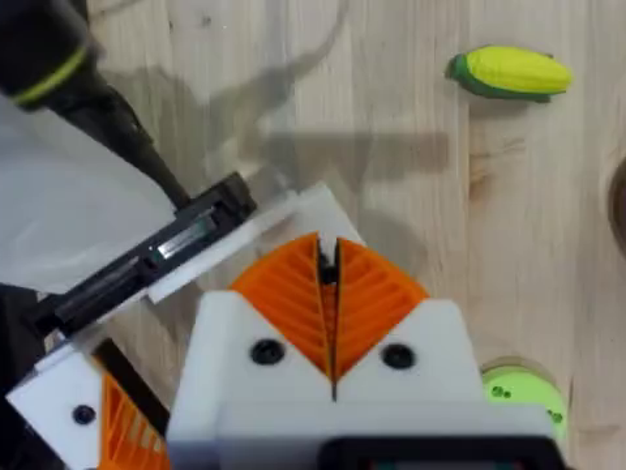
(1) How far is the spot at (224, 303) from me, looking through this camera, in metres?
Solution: Estimated at 0.16 m.
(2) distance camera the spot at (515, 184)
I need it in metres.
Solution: I'd say 0.39 m.
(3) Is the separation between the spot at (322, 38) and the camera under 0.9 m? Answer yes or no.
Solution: Yes
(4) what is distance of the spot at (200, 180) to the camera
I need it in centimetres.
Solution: Depth: 38 cm.
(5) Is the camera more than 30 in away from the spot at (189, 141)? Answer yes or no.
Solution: No
